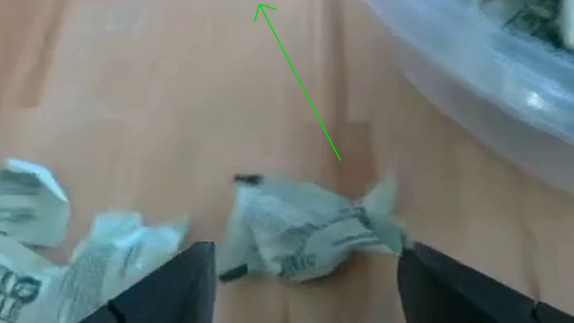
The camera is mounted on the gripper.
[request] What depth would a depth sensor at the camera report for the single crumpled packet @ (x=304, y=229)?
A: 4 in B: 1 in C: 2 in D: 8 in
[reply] A
